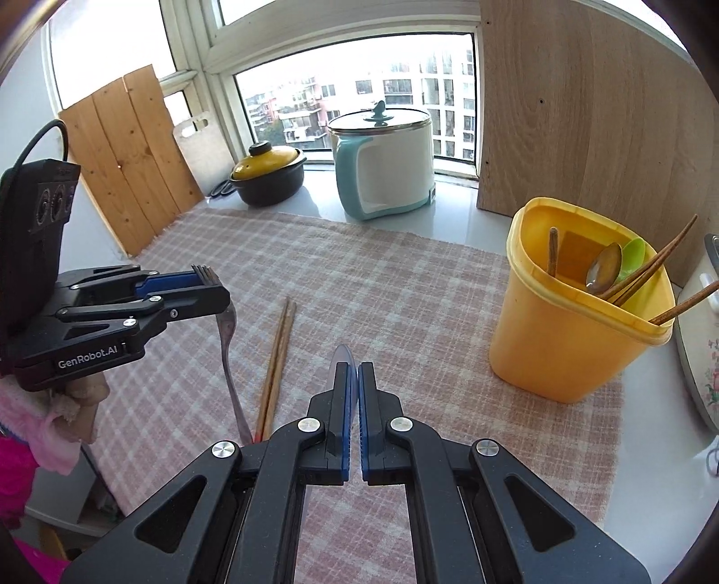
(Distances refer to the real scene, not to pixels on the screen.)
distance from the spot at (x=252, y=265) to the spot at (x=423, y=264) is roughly 252 mm
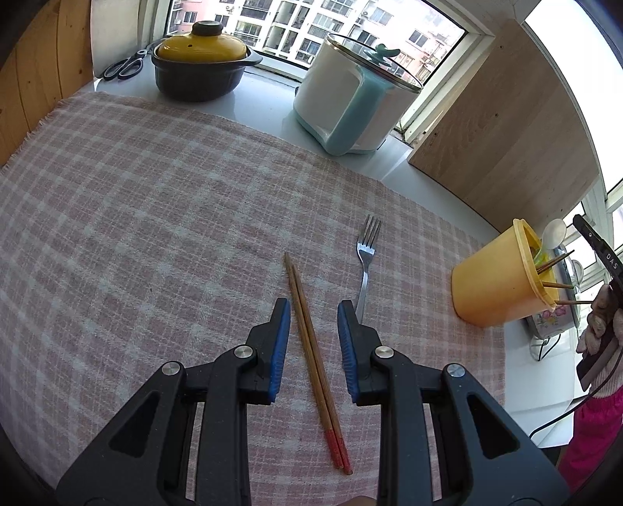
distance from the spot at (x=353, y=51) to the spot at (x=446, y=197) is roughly 350 mm
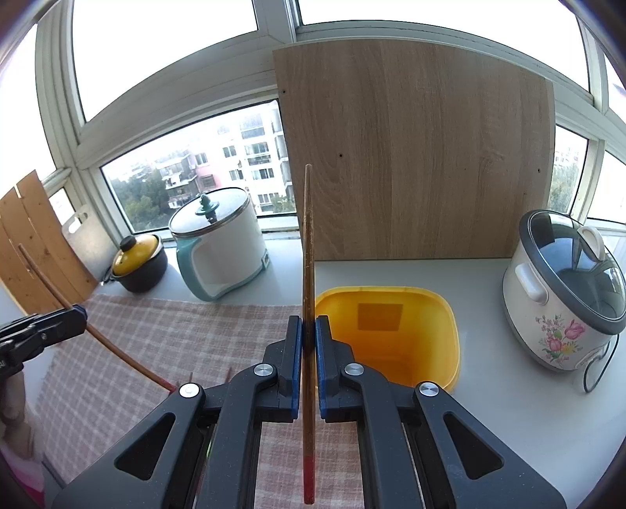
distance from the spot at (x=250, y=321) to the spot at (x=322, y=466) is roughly 263 mm
